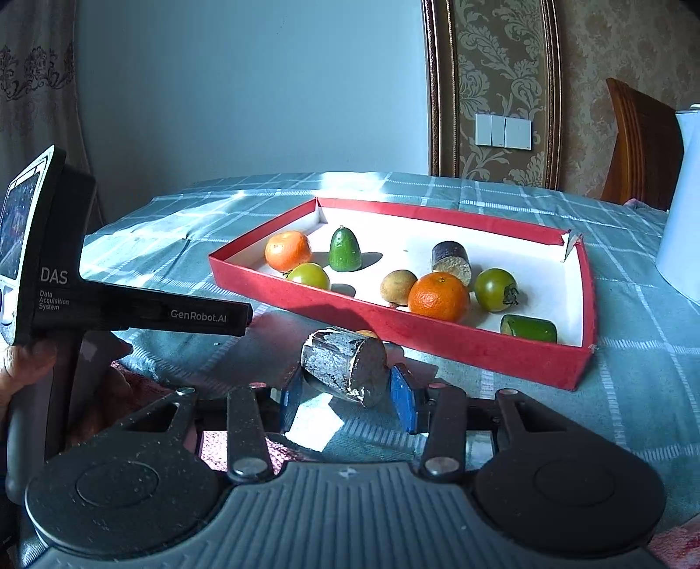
Work out how far the spot at pixel x=68, y=325 is from the camera's viewpoint. Round it. Answer in a sentence. Answer: In this image, the depth of the spot at pixel x=68, y=325 is roughly 11 cm.
Work out how far the spot at pixel x=85, y=318 is from the camera's viewpoint. Round it. Answer in a sentence. Answer: In this image, the depth of the spot at pixel x=85, y=318 is roughly 12 cm.
Work out how far the spot at pixel x=439, y=287 is from the camera's viewpoint. Round it. Answer in a sentence. Answer: In this image, the depth of the spot at pixel x=439, y=287 is roughly 21 cm.
Work out how far the spot at pixel x=616, y=302 is from the camera's viewpoint. Round it. Answer in a sentence. Answer: In this image, the depth of the spot at pixel x=616, y=302 is roughly 23 cm.
